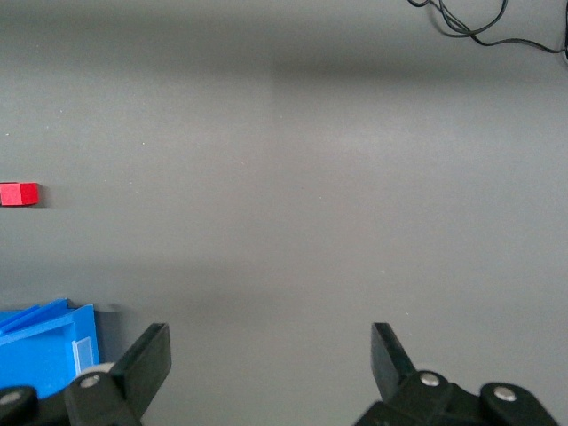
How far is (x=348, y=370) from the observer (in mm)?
608

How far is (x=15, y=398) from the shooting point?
96mm

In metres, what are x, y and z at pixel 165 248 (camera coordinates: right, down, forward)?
(-0.209, 0.060, 0.594)

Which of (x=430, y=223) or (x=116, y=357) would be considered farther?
(x=116, y=357)

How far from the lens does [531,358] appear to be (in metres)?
0.594

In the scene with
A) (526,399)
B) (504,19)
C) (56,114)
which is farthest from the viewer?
(56,114)

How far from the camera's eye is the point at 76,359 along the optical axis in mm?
545

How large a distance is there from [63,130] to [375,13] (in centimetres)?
54.9

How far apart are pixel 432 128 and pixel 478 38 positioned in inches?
6.05

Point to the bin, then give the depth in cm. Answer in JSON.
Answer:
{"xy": [40, 351], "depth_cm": 61.6}

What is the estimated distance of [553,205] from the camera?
1.843 ft

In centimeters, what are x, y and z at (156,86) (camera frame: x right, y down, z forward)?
(-21.3, -21.0, 56.2)

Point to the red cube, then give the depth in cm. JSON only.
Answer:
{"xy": [19, 193], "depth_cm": 56.2}

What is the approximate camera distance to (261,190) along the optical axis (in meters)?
0.576

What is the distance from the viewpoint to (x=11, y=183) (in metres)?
0.586

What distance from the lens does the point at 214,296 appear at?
60.1 cm

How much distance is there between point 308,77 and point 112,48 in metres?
0.325

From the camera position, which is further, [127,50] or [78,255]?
[78,255]

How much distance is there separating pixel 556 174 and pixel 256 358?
1.948 feet
